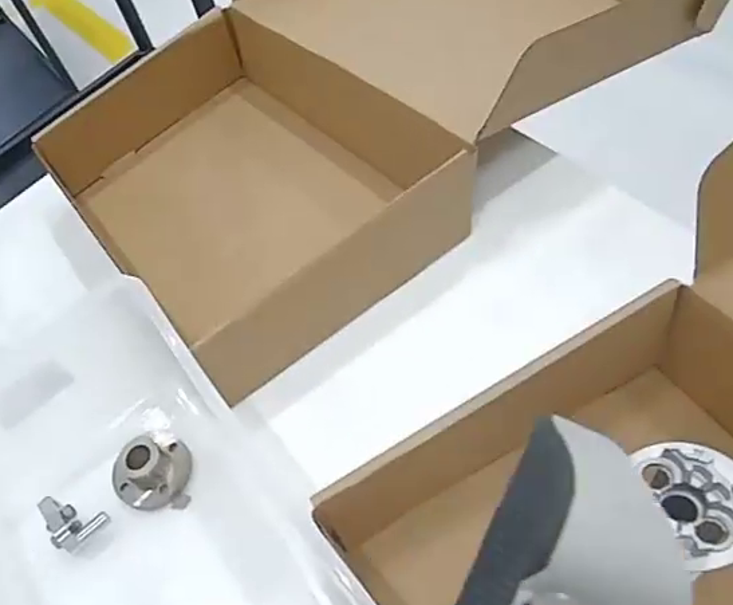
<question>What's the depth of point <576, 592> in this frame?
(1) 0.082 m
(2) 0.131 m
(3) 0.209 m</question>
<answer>1</answer>
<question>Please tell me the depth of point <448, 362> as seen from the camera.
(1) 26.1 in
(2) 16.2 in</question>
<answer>2</answer>
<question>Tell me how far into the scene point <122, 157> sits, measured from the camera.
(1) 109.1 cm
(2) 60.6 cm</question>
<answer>2</answer>
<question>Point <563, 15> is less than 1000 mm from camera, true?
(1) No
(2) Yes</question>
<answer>2</answer>
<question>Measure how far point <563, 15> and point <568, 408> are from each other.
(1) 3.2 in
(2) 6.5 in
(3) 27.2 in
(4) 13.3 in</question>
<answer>4</answer>
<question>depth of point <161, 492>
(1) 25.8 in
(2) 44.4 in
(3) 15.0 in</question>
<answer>3</answer>
